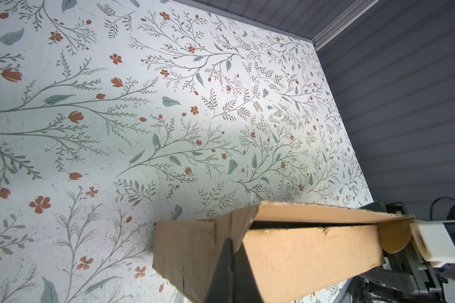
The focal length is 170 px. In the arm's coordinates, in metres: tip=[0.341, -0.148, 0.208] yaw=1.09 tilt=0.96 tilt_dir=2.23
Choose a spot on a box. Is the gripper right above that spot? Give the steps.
Box: pixel (333, 248)
Going straight down, the gripper lands at: (216, 246)
Error right in the image ≈ 0.128 m
Error up in the image ≈ -0.011 m
Image right, in the arm's axes = (cos(yaw), sin(yaw)) = (cos(1.09), sin(1.09)) = (0.462, 0.887)
Image up, in the arm's axes = (-sin(yaw), cos(yaw)) = (-0.887, 0.462)
Move = error right × image right + error up × image up = 0.128 × (0.462, 0.887) + (-0.011) × (-0.887, 0.462) = (0.069, 0.108) m
Target = tip + move = (0.341, -0.148) + (0.069, 0.108) = (0.410, -0.040) m
Length of the move = √(0.069² + 0.108²) = 0.128 m
Lined up (within 0.02 m)? 0.128 ≥ 0.02, so no
